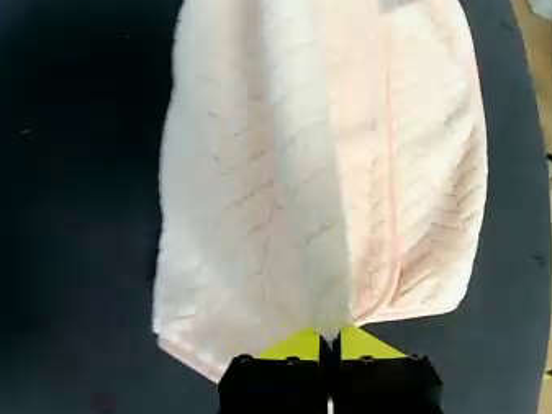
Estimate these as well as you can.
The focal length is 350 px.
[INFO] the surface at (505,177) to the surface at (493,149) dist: 2.9 cm
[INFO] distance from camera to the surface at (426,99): 24.5 cm
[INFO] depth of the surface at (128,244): 22.7 cm
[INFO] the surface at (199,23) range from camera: 20.8 cm
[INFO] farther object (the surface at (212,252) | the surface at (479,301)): the surface at (479,301)
